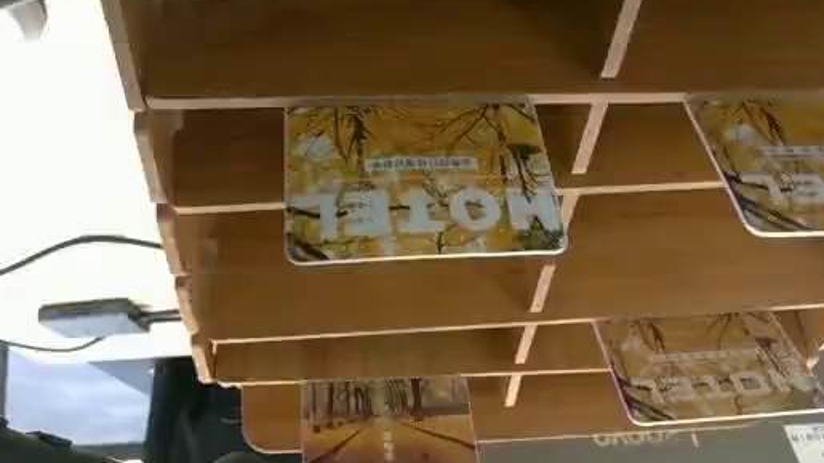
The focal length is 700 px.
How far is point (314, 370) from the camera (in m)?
0.228
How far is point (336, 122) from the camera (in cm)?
14.6
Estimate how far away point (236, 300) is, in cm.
21.2
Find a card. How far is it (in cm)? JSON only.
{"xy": [389, 441], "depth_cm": 21.9}
